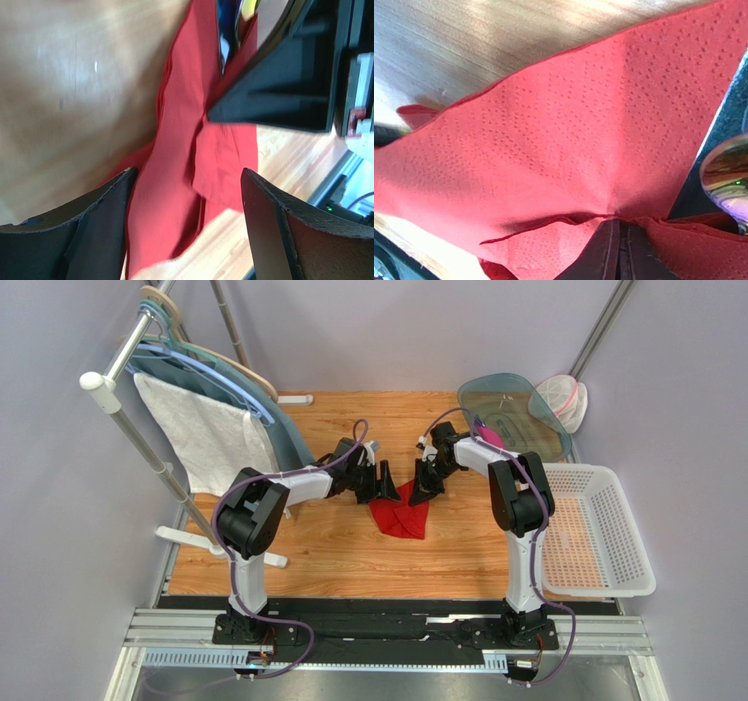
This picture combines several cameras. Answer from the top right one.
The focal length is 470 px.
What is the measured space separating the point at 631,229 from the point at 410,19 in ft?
0.314

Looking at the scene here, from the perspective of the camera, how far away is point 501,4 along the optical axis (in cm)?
12.1

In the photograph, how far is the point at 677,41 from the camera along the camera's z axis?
87mm

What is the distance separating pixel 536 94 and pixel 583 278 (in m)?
0.048

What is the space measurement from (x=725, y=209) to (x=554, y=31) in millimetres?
58

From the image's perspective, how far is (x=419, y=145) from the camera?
15.7 cm

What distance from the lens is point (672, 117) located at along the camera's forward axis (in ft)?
0.327

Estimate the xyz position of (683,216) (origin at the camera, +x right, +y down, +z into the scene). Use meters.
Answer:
(0.032, 0.020, 0.118)

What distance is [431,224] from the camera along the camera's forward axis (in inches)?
7.44

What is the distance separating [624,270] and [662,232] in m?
0.023

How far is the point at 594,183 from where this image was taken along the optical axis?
0.424 feet

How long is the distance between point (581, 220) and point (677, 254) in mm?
40

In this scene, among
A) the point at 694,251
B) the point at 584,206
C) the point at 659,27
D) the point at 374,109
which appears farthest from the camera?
the point at 374,109

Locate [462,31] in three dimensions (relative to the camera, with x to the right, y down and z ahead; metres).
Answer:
(-0.028, -0.031, 0.141)

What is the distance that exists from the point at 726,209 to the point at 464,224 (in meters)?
0.110

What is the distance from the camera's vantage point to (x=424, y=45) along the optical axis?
0.534 feet

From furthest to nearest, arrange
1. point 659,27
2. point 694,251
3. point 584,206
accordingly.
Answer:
point 584,206, point 694,251, point 659,27

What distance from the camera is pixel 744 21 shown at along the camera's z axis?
0.252 ft

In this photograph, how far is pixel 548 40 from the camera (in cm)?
11.8

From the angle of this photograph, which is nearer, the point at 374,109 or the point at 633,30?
the point at 633,30

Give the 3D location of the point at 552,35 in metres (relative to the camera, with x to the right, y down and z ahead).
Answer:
(-0.002, -0.025, 0.115)

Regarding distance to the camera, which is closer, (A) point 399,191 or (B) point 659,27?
(B) point 659,27

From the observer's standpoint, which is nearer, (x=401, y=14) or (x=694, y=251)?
(x=694, y=251)
